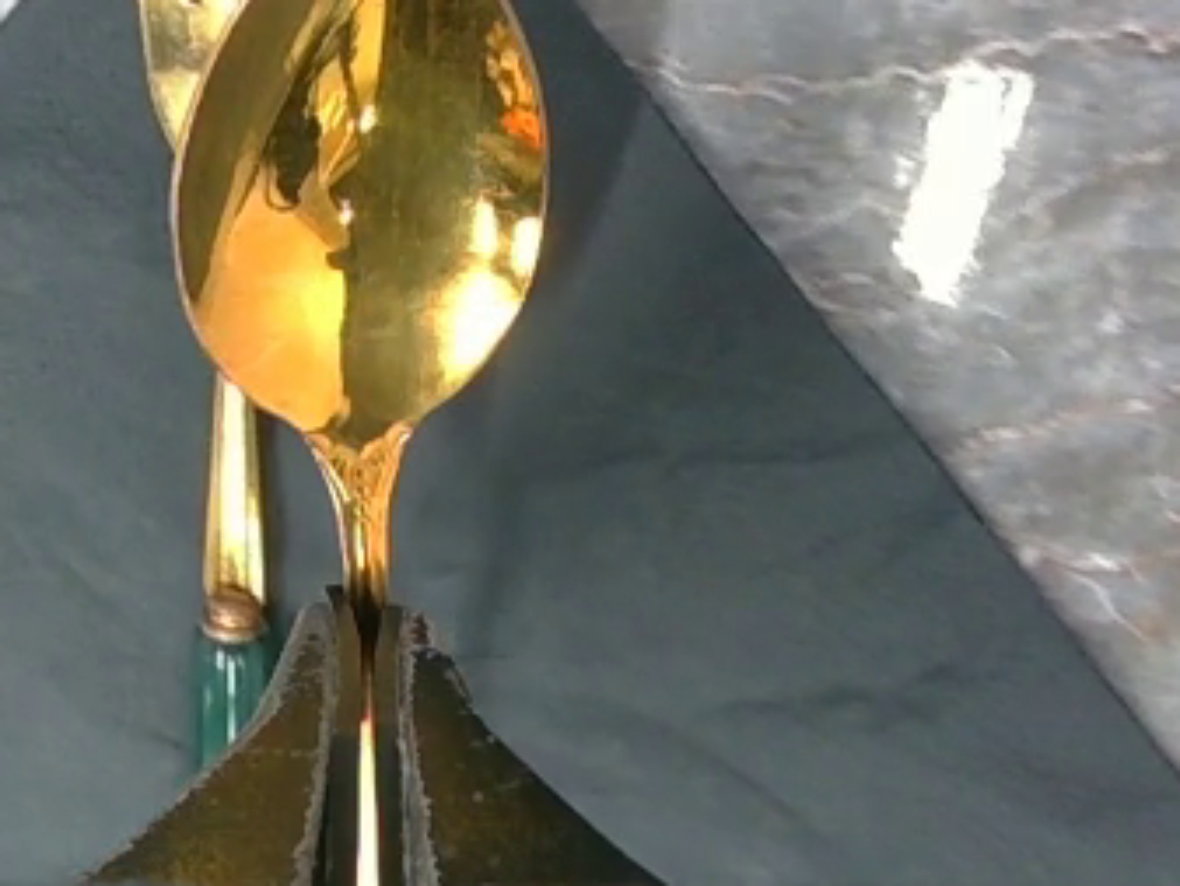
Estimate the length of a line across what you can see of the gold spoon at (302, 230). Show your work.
Physical size ≈ 3.5 cm
Edge pixels: (175, 173), (510, 324)
Size in the image = √((510 − 175)² + (324 − 173)²) = 367 px
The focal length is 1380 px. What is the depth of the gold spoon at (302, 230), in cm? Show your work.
Distance = focal length × physical size ÷ size in the image = 1380 × 3.5 ÷ 367 = 13.2 cm
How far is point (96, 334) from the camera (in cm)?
16.7
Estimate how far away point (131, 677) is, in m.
0.187
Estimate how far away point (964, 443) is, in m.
0.150
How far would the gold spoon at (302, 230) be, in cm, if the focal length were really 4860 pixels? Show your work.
Distance = focal length × physical size ÷ size in the image = 4860 × 3.5 ÷ 367 = 46.3 cm
